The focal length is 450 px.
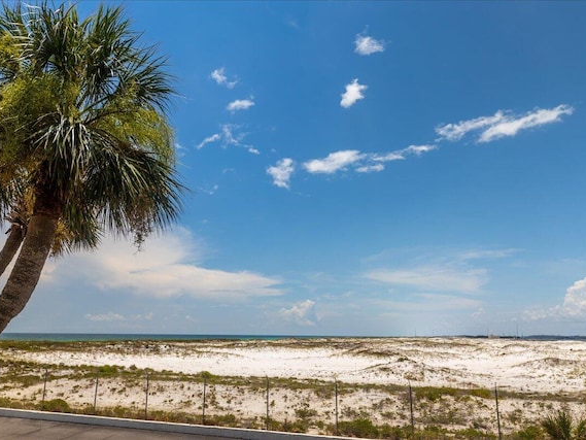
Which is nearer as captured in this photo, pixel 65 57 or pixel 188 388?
pixel 65 57

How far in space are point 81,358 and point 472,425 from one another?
44.3m

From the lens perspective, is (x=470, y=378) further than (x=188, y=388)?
Yes

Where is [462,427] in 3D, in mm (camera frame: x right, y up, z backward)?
(5820, -7098, -15393)

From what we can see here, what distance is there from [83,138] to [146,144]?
3.64 ft

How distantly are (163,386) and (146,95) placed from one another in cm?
1897

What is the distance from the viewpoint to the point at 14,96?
6.11m

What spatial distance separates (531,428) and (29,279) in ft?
46.3

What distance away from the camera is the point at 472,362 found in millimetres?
53782

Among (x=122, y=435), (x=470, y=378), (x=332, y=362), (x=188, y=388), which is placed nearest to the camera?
(x=122, y=435)

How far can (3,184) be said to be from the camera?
281 inches

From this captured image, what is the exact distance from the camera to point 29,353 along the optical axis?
5031 centimetres

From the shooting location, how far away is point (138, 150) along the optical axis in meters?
7.23

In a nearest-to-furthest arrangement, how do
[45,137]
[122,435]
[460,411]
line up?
[45,137]
[122,435]
[460,411]

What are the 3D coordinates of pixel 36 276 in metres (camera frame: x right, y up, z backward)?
(-3.65, -0.81, -6.27)

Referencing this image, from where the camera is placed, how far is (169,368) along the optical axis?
40.1 metres

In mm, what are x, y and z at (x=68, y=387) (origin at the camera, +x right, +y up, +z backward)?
(-11889, -8886, -23345)

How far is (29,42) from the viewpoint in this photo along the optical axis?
6691 millimetres

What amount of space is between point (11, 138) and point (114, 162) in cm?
136

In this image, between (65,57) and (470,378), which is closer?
(65,57)

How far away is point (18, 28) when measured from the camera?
23.1 ft

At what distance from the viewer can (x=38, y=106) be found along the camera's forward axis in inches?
246

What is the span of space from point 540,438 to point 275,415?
346 inches
